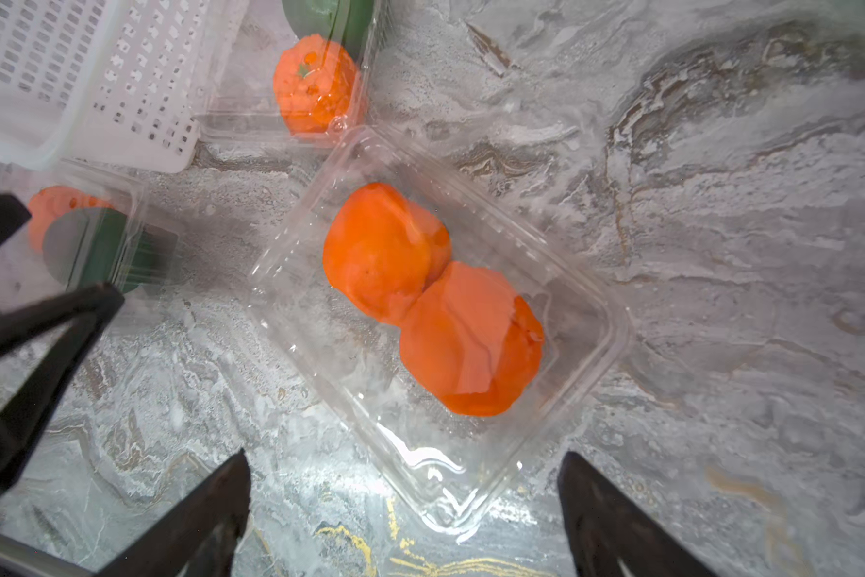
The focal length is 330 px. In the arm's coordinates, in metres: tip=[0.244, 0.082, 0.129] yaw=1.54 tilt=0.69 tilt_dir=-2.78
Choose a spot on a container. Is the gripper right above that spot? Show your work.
Container: pixel (445, 458)
Spot straight below the gripper: (457, 403)
Error right in the picture ≈ -0.008 m
Error up in the picture ≈ -0.032 m
Picture right, in the arm's axes = (cos(yaw), sin(yaw)) = (cos(1.54), sin(1.54)) = (0.031, 1.000)
Picture up, in the arm's axes = (-sin(yaw), cos(yaw)) = (-1.000, 0.031)
Move = error right * picture right + error up * picture up = -0.008 * (0.031, 1.000) + (-0.032) * (-1.000, 0.031) = (0.032, -0.009) m
New position = tip + move = (0.244, 0.082) + (0.032, -0.009) = (0.276, 0.073) m
Length of the move = sqrt(0.032^2 + (-0.009)^2) = 0.033 m
Lined up (within 0.02 m)? 0.033 >= 0.02, so no
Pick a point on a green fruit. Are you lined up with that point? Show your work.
Green fruit: pixel (336, 19)
Spot straight below the gripper: (457, 403)
Error right in the picture ≈ -0.068 m
Error up in the picture ≈ 0.232 m
Picture right, in the arm's axes = (cos(yaw), sin(yaw)) = (cos(1.54), sin(1.54)) = (0.031, 1.000)
Picture up, in the arm's axes = (-sin(yaw), cos(yaw)) = (-1.000, 0.031)
Move = error right * picture right + error up * picture up = -0.068 * (0.031, 1.000) + 0.232 * (-1.000, 0.031) = (-0.234, -0.061) m
New position = tip + move = (0.244, 0.082) + (-0.234, -0.061) = (0.010, 0.021) m
Length of the move = sqrt((-0.234)^2 + (-0.061)^2) = 0.242 m
Lined up (within 0.02 m)? 0.242 >= 0.02, so no
